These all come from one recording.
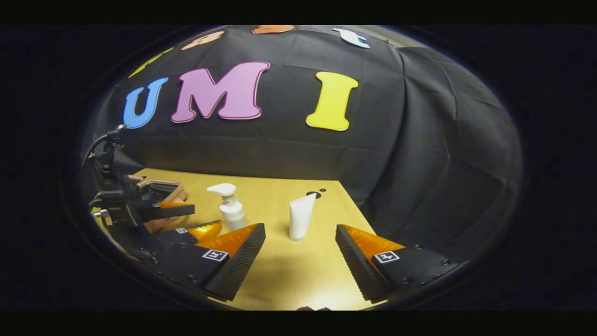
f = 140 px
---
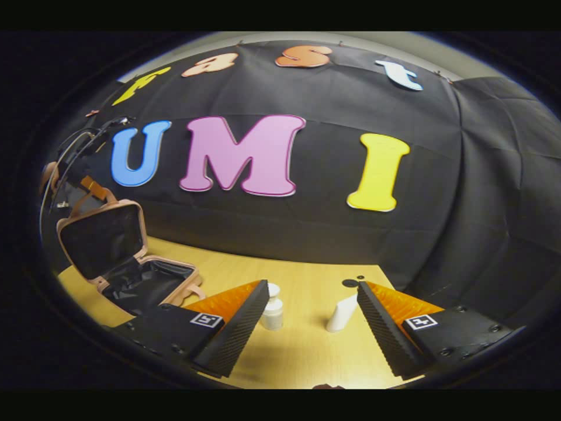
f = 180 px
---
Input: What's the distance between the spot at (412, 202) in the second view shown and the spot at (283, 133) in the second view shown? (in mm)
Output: That's roughly 444 millimeters.
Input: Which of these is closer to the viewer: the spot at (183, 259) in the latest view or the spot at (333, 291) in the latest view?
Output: The spot at (333, 291) in the latest view, by the look of it.
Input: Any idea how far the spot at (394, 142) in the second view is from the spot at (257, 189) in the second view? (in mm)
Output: It's about 405 millimeters.
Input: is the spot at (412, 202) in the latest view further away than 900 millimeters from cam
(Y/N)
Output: N.
